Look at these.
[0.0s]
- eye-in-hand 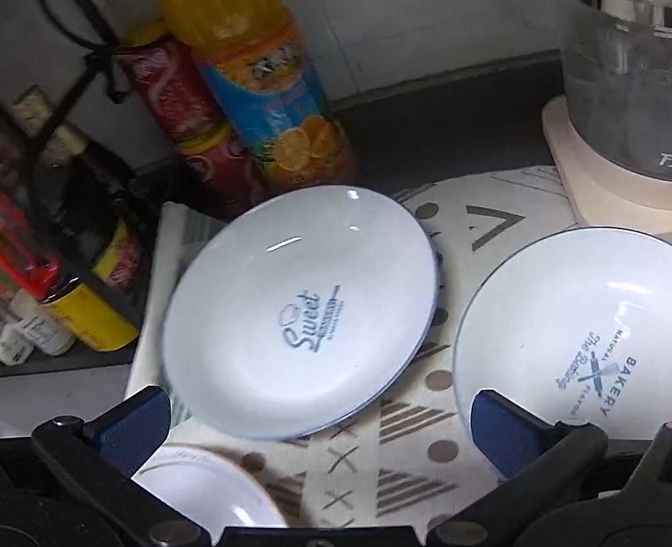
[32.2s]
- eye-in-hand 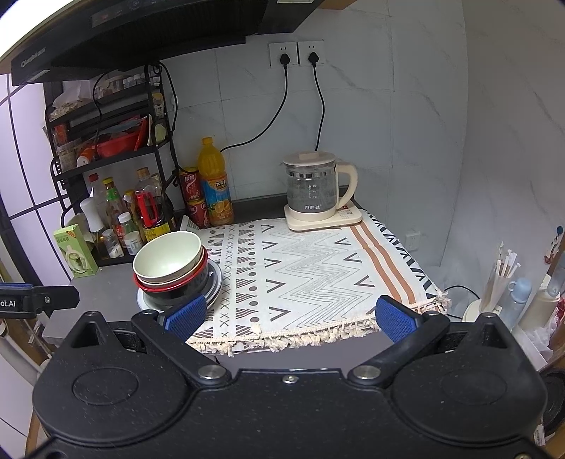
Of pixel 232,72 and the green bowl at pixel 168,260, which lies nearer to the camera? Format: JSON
{"estimate": "green bowl at pixel 168,260"}
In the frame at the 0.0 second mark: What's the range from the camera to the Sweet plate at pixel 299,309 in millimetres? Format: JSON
{"estimate_mm": 356}
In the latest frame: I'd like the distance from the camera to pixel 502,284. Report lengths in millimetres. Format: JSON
{"estimate_mm": 605}
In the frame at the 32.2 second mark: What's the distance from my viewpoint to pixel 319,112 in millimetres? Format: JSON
{"estimate_mm": 773}
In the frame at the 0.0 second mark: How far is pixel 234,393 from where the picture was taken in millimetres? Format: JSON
{"estimate_mm": 324}
